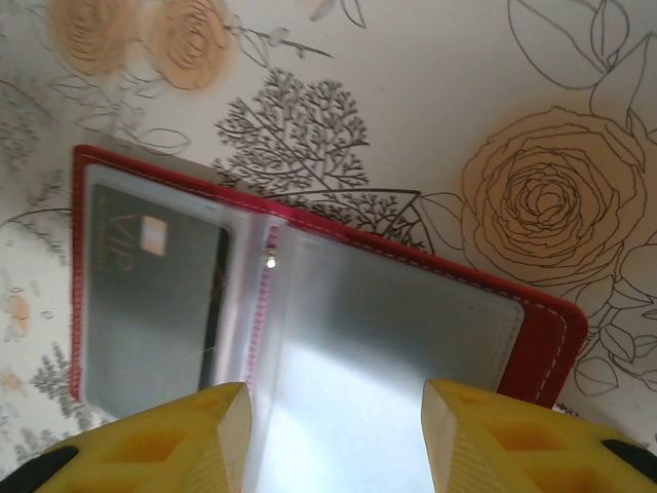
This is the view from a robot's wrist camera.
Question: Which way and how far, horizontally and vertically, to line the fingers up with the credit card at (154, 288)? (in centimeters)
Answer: 5.7 centimetres to the left; 0.6 centimetres up

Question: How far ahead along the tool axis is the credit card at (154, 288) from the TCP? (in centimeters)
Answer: 4.1 centimetres

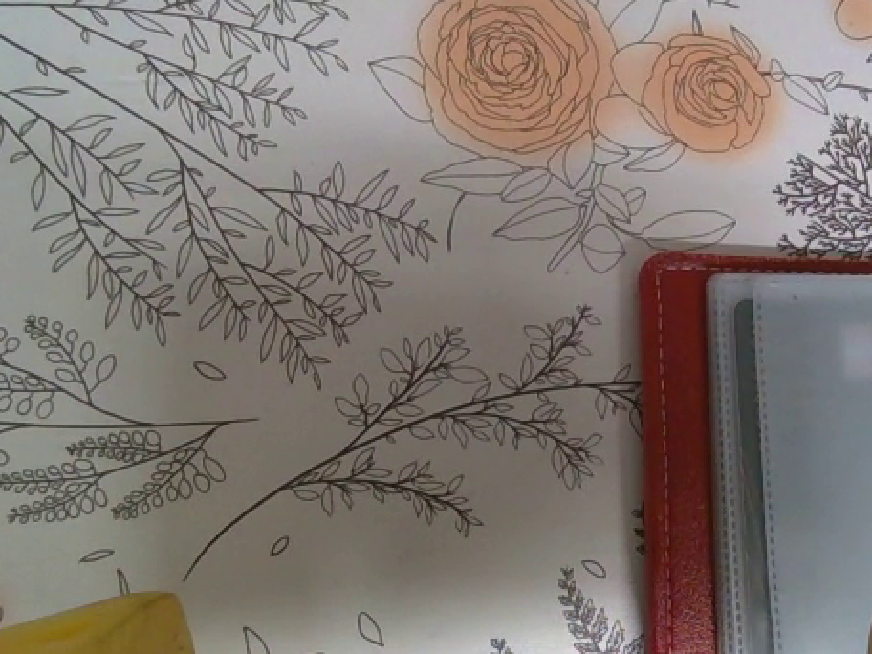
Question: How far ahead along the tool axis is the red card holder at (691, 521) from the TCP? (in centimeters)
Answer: 4.4 centimetres

